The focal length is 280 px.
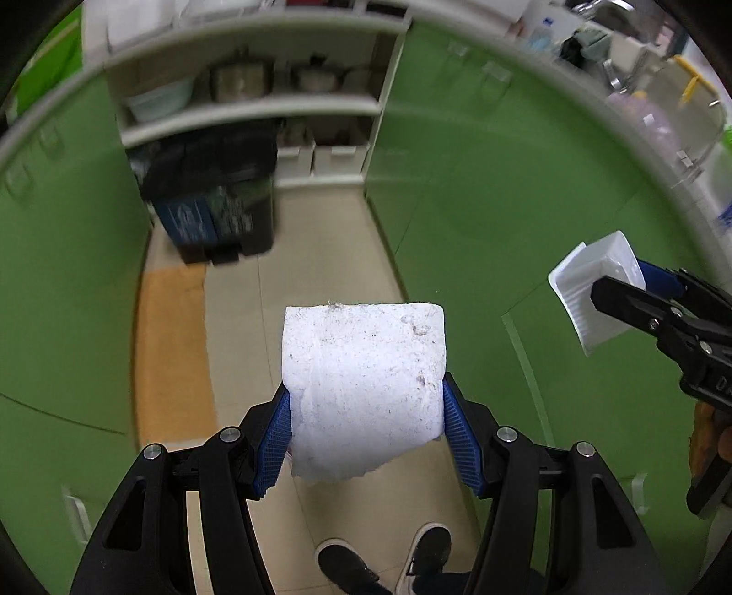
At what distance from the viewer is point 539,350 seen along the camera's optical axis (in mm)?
409

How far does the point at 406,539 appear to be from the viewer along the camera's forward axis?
1.966ft

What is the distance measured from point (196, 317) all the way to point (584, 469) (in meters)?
0.953

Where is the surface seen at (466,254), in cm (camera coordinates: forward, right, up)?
(57.0, 20.9, 12.0)

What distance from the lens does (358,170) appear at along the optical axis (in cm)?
105.4

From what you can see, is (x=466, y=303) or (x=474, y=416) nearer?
(x=474, y=416)

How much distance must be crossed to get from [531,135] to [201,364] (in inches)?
37.66

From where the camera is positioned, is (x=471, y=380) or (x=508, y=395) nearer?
(x=508, y=395)

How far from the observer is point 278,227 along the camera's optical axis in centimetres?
100.4

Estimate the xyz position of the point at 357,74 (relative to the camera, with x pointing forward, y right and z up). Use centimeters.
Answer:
(81.7, -4.4, 92.3)

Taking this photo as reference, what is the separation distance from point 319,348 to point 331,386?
15 mm

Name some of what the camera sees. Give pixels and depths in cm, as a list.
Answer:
- narrow beige floor [315, 256]: 97.1 cm
- orange mat [174, 348]: 72.0 cm
- black pedal trash bin [215, 206]: 65.8 cm

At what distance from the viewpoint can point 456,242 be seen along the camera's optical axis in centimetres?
60.1

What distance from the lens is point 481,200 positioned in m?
0.486

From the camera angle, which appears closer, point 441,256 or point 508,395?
point 508,395

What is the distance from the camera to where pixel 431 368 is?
10.4 centimetres

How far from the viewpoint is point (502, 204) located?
0.436m

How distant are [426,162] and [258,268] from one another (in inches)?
25.01
